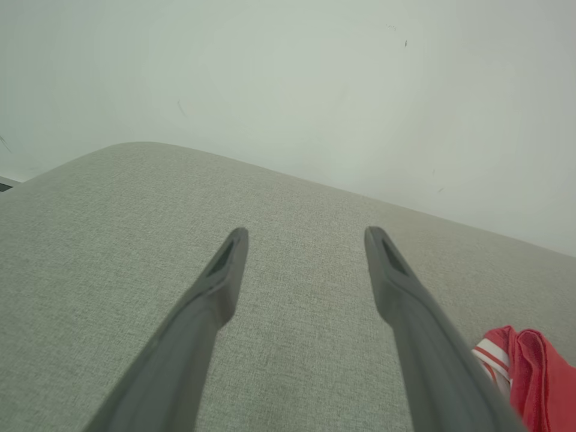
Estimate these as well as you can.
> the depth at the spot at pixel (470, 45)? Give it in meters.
approximately 0.492 m
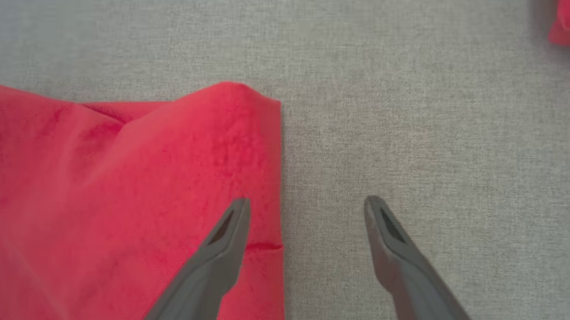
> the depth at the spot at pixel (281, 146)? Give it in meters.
approximately 0.177 m
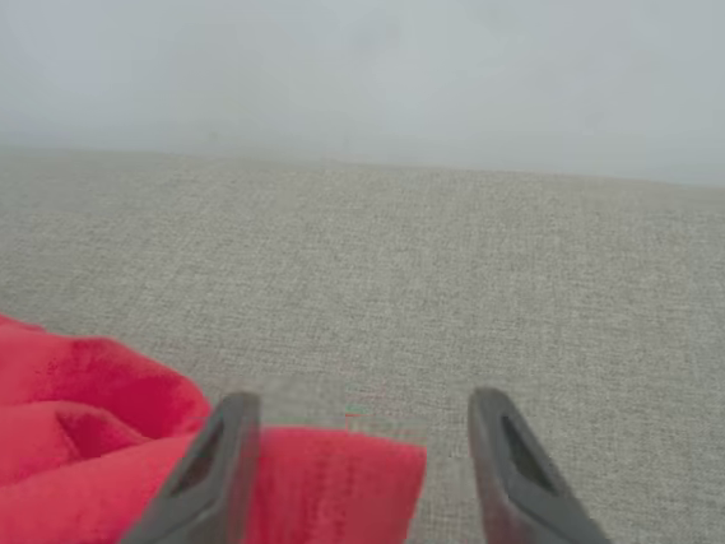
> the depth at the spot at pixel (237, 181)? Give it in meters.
approximately 0.318 m
